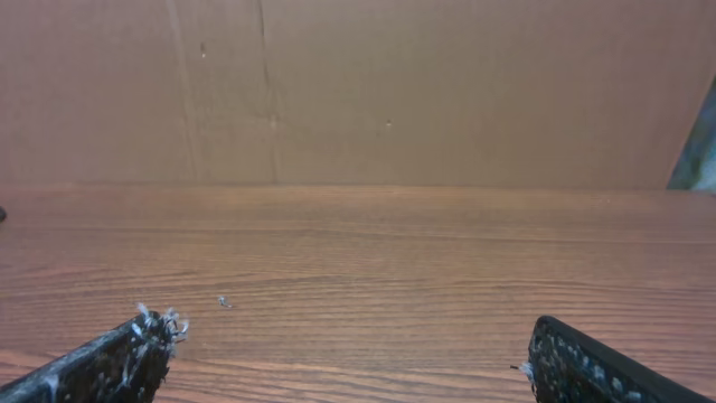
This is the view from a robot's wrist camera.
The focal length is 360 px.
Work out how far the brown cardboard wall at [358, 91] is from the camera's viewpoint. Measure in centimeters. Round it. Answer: Looks like 57 cm.
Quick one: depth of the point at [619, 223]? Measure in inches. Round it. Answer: Close to 20 in.
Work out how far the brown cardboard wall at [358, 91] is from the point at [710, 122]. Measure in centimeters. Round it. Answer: Best guess: 55 cm.
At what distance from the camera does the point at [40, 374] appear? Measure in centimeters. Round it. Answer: It's 6 cm away.
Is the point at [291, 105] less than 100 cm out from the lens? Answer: yes
